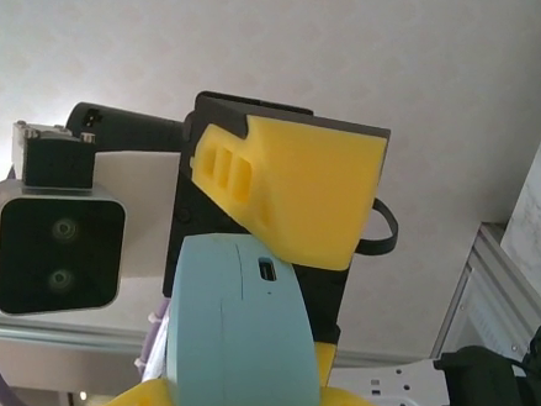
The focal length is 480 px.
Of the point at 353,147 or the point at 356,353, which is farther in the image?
the point at 356,353

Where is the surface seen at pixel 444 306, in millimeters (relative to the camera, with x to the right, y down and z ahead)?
(296, 178, 833)

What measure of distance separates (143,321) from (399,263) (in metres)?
0.45

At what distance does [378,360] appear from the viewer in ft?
2.87

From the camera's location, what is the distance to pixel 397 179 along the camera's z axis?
0.72 metres

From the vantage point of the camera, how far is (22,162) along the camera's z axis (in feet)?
0.52

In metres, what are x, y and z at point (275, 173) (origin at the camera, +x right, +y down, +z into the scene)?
(0.001, -0.006, 0.102)

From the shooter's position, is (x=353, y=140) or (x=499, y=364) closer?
(x=353, y=140)

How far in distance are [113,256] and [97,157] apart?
0.04 m

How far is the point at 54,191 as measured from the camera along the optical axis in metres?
0.15

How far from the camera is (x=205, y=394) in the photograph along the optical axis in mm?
74

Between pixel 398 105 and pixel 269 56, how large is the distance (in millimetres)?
188

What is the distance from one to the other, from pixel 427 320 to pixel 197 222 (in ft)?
2.50

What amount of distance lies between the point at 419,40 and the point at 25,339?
0.80m

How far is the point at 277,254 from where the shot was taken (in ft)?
0.33

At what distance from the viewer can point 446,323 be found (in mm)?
833

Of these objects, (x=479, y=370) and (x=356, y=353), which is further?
(x=356, y=353)

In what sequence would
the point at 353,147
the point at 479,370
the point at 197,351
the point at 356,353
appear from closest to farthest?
the point at 197,351, the point at 353,147, the point at 479,370, the point at 356,353

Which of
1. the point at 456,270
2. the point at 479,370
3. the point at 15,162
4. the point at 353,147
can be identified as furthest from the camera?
the point at 456,270

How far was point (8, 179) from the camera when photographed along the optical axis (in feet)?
0.52

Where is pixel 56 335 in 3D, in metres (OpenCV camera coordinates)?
(-0.384, 0.236, 0.830)

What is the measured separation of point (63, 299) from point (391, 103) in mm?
581

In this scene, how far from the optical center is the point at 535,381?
48.9 centimetres
